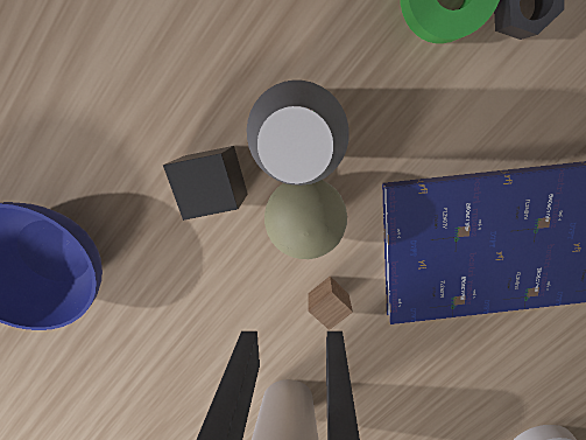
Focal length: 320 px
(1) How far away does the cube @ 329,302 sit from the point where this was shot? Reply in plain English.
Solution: It's 28.9 centimetres away.
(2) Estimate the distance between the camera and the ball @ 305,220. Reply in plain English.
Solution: The depth is 22.4 centimetres.
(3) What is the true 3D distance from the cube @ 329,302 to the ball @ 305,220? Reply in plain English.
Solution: Just about 10.3 centimetres.
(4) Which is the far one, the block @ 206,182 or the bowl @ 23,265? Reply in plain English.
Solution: The bowl is farther.
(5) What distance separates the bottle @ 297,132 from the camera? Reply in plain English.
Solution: 12.4 centimetres or so.
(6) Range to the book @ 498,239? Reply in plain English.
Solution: Roughly 27.5 centimetres from the viewpoint.
